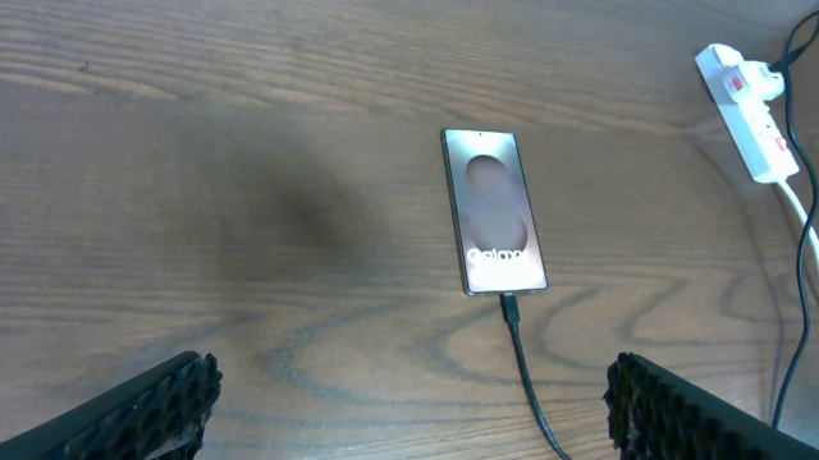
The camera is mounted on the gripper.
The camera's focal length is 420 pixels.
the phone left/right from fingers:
Right 7.3 cm
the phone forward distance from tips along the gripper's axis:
26.0 cm
